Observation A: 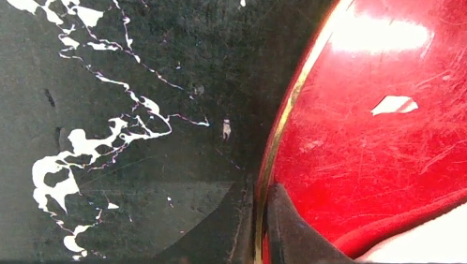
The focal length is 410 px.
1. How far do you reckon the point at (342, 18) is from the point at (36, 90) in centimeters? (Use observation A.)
9.7
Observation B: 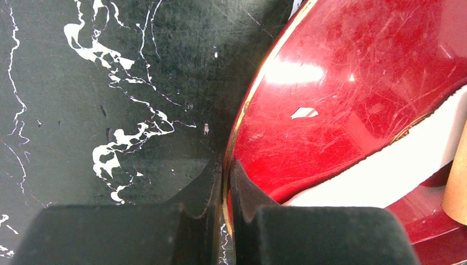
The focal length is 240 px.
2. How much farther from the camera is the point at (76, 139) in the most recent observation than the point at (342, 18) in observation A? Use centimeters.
2.4
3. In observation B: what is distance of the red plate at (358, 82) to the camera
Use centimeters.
13.0
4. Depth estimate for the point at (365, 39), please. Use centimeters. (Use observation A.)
11.9
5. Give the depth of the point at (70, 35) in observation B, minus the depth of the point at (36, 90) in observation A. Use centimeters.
-2.6
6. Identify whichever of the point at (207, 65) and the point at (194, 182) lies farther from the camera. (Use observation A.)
point at (194, 182)
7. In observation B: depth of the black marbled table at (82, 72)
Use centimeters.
11.6
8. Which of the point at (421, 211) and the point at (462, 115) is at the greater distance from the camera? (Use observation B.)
point at (421, 211)
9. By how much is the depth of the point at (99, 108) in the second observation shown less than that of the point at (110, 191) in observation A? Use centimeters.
2.8
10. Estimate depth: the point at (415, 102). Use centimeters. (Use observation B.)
14.1
